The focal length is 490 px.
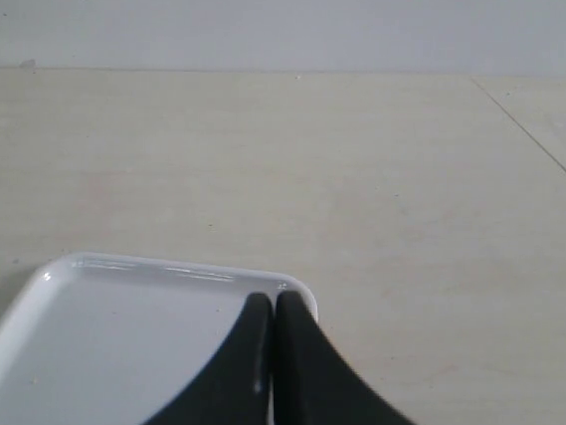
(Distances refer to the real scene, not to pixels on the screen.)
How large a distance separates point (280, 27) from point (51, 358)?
0.47 m

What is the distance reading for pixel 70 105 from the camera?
1.809ft

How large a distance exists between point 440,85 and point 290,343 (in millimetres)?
640

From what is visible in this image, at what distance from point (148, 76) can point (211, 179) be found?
247 mm

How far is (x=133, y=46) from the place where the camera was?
615 millimetres

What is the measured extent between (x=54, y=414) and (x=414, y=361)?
213 millimetres

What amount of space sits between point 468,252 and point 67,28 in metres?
0.52

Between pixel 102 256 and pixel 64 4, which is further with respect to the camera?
pixel 64 4

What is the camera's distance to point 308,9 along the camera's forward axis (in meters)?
0.61

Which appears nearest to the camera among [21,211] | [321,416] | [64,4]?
[321,416]

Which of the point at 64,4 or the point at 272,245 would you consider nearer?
the point at 272,245

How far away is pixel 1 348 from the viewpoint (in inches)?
11.78

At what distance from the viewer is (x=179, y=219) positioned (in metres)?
0.41

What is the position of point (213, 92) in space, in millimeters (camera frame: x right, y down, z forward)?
(-86, -149, 602)

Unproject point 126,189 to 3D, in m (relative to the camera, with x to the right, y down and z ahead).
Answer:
(-0.139, -0.020, 0.435)

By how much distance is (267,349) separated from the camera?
0.296 feet

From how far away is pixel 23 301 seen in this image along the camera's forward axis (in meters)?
0.32

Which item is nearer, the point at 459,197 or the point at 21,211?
the point at 21,211

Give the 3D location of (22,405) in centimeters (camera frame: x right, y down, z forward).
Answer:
(-14.5, 10.7, 27.6)

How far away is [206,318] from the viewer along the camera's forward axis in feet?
1.09

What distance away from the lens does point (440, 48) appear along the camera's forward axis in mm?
656

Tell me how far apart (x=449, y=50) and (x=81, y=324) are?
1.867 feet

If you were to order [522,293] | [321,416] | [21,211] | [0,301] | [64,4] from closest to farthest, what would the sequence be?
1. [321,416]
2. [0,301]
3. [522,293]
4. [21,211]
5. [64,4]
